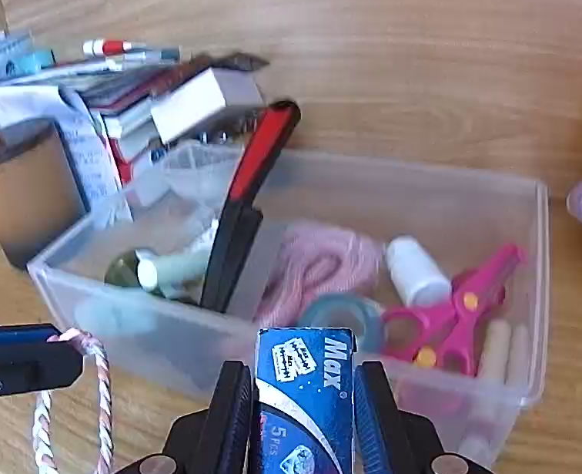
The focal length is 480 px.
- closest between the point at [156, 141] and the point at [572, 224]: The point at [572, 224].
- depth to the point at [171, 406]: 25 cm.
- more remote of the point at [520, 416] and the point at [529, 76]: The point at [529, 76].
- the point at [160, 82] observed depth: 37 cm.
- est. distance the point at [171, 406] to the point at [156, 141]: 26 cm.
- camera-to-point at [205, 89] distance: 37 cm.
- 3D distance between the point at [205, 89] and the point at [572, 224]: 32 cm.
